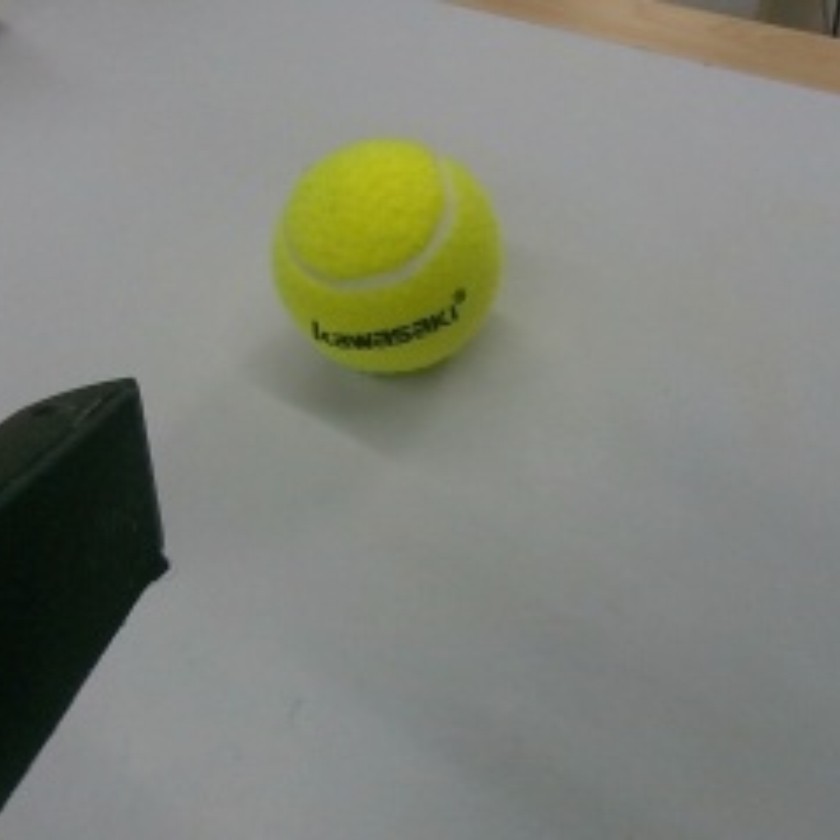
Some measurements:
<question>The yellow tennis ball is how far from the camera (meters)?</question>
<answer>0.196</answer>
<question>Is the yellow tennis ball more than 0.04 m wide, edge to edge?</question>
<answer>Yes.</answer>
